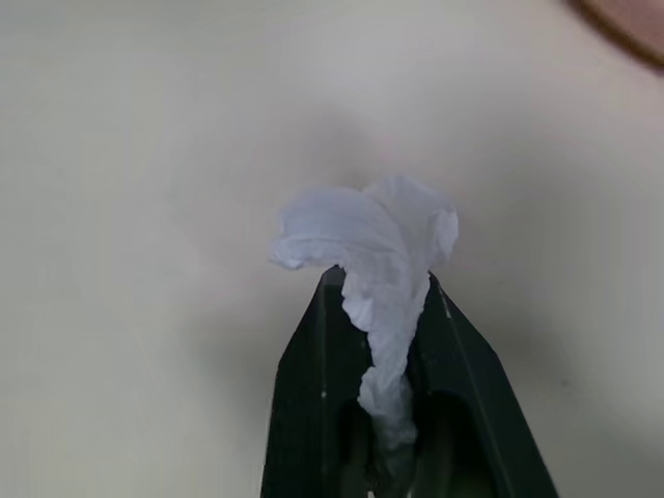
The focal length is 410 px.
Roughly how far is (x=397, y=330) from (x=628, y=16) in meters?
0.136

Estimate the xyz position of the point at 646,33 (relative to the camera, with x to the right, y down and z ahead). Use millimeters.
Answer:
(100, -68, 129)

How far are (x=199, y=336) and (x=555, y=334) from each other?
89mm

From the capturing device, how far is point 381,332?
0.063 metres

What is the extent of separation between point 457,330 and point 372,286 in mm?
15

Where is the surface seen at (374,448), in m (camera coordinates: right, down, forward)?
(0.006, 0.029, 0.060)

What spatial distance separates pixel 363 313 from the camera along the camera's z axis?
2.53 inches

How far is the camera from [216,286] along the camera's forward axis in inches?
4.37

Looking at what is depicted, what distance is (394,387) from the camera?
0.198 ft

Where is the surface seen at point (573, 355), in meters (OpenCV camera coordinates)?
(0.059, 0.026, 0.099)

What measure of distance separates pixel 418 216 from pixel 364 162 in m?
0.049

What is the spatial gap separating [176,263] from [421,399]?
3.21 inches

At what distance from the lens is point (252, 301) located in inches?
4.24

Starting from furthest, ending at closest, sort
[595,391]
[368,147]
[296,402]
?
[368,147]
[595,391]
[296,402]

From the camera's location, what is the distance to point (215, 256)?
115 millimetres

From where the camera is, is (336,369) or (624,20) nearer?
(336,369)

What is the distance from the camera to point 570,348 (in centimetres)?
9.9

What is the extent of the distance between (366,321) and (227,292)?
5.7 centimetres

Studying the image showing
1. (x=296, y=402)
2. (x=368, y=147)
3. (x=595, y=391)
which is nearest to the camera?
(x=296, y=402)

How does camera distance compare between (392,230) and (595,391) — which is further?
(595,391)

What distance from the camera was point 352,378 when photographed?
0.189 feet

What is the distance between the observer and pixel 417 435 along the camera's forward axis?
0.199 ft

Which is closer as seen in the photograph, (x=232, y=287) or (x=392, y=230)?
(x=392, y=230)
